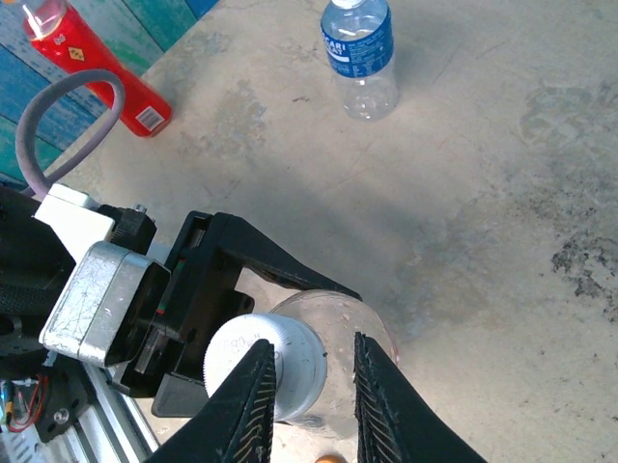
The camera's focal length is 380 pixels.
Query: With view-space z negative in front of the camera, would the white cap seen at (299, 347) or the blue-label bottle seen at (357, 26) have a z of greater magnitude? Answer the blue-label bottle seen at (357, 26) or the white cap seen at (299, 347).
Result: the blue-label bottle
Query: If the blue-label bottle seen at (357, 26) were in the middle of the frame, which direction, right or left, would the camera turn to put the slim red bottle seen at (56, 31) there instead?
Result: left
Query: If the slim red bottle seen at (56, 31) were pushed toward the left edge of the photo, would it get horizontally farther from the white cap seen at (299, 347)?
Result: yes
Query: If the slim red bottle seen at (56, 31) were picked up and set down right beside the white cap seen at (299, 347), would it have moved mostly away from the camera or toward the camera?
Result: toward the camera
